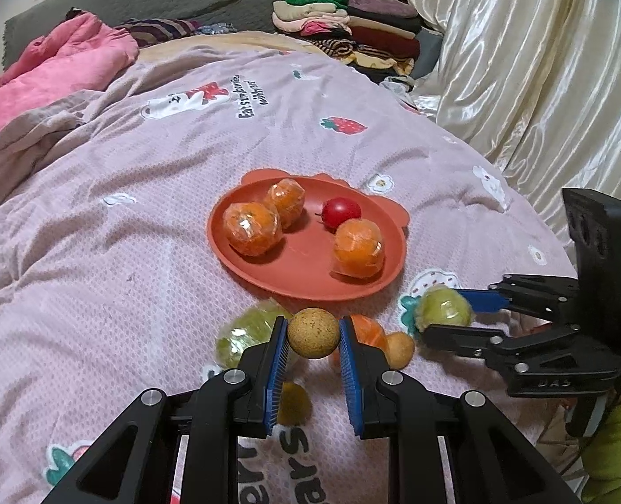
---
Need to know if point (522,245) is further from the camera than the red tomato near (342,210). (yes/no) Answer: yes
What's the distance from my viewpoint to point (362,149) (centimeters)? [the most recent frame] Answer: approximately 32.6 cm
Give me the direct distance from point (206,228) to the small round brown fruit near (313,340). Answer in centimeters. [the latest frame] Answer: approximately 13.1 cm
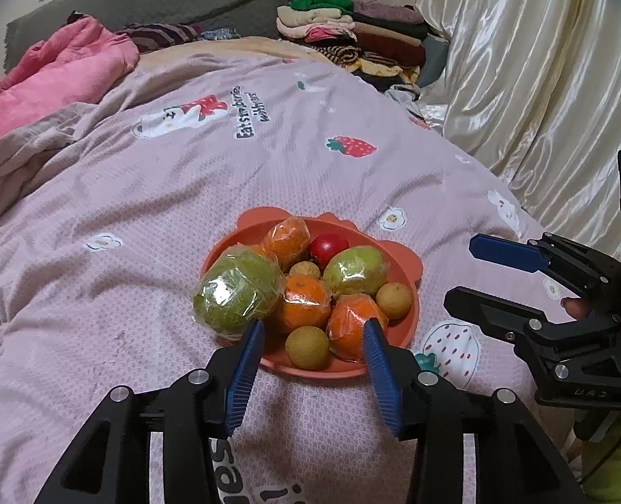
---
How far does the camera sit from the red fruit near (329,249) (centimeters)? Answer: approximately 21.2 cm
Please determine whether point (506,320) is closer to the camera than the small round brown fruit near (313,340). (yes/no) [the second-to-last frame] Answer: no
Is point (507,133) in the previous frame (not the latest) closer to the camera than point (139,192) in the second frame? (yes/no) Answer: no
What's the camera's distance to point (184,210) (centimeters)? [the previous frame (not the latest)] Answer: approximately 21.9 cm
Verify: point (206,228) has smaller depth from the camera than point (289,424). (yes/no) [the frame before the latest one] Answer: no
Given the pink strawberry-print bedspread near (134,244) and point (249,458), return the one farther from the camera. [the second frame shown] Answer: the pink strawberry-print bedspread near (134,244)
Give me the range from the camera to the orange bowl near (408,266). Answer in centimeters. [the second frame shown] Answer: approximately 20.7 cm
